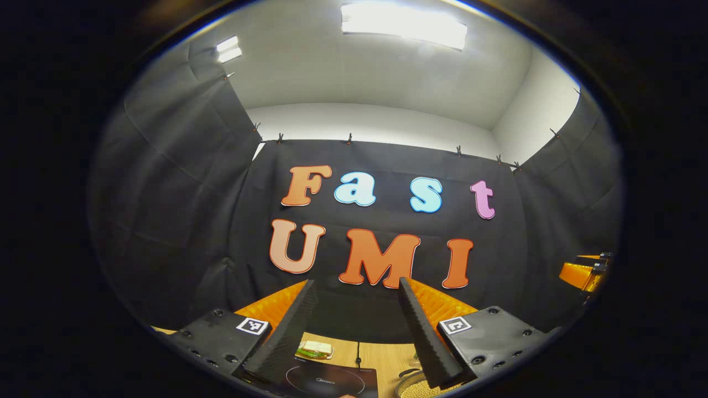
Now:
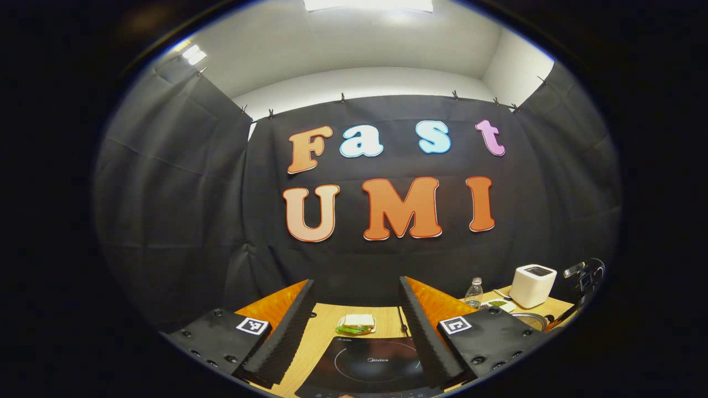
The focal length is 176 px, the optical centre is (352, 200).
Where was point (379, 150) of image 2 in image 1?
[370, 201]
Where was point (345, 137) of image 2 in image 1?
[342, 181]
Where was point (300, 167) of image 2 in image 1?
[294, 201]
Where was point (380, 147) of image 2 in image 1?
[373, 198]
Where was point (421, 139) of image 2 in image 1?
[413, 196]
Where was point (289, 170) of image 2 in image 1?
[282, 201]
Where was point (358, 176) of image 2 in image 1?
[346, 222]
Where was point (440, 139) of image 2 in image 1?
[431, 198]
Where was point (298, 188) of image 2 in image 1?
[288, 221]
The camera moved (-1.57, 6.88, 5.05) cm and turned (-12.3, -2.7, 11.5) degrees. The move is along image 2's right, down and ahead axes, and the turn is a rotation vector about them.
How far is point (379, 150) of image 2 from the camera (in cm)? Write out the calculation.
Same point in image 1: (370, 201)
Lens distortion: too large to triangulate
Depth ≈ 87.9 cm
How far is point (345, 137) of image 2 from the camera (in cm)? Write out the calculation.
Same point in image 1: (342, 181)
Lens distortion: too large to triangulate
Depth ≈ 96.3 cm
